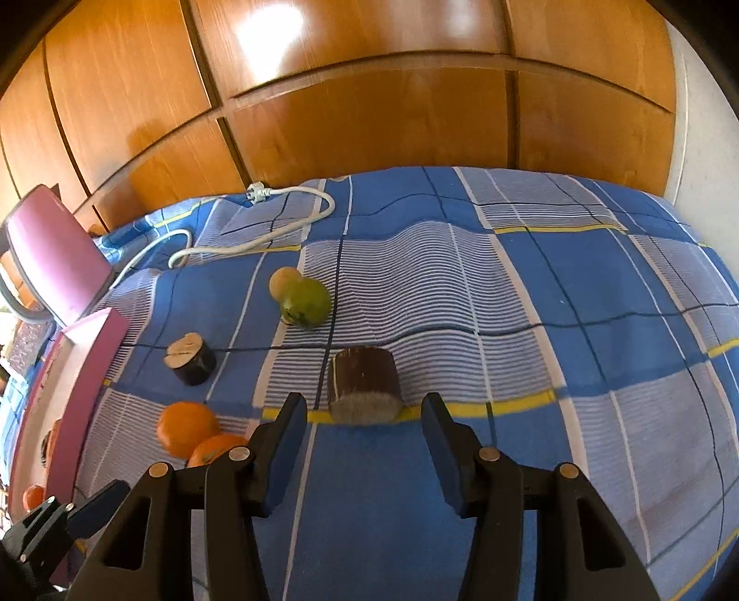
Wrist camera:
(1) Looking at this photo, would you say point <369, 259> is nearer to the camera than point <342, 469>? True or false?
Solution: false
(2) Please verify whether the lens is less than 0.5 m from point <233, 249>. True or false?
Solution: true
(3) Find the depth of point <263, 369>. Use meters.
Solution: around 0.171 m
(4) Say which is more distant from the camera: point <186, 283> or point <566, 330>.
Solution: point <186, 283>
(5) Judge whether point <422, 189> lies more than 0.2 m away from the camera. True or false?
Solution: true
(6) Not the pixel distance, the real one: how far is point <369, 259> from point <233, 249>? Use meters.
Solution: around 0.128 m
